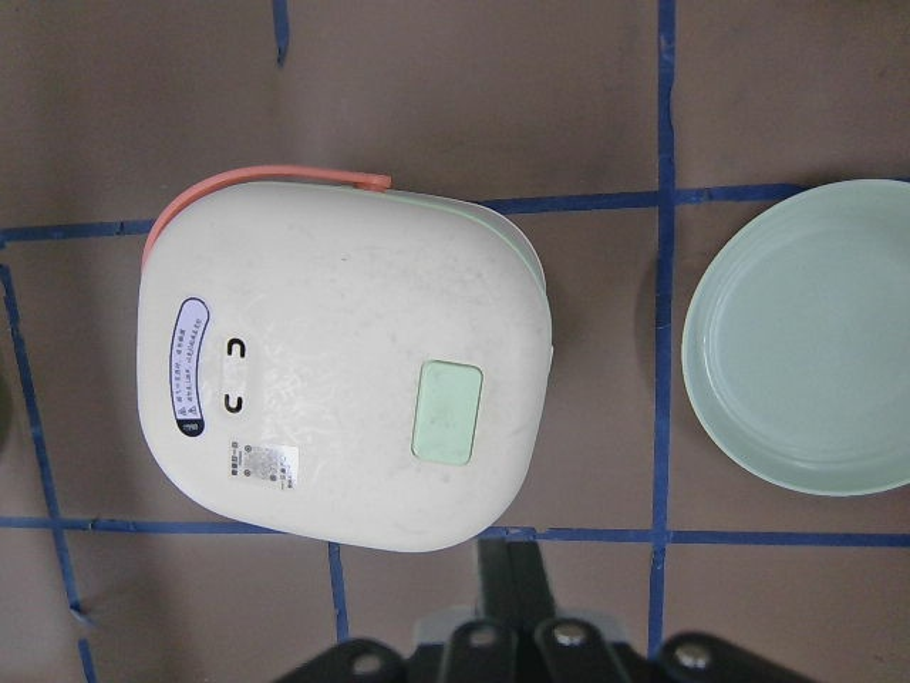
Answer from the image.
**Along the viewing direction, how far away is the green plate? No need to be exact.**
422mm

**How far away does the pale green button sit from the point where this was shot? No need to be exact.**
275mm

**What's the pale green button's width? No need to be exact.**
25mm

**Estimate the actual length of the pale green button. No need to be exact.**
45mm

